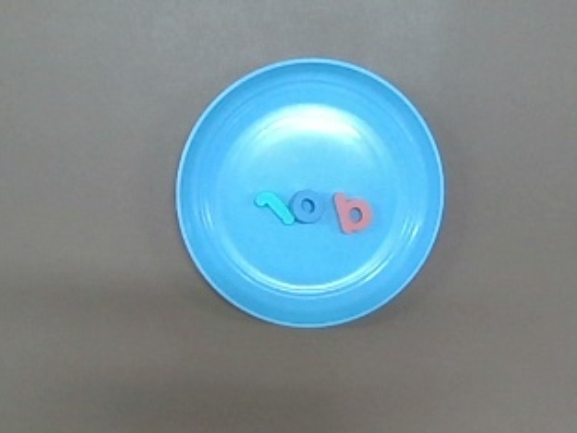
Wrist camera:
From this vantage point, how far off is the blue plate?
around 54.7cm
How wide is the blue plate, so I know how far to open the claw?
around 19.6cm
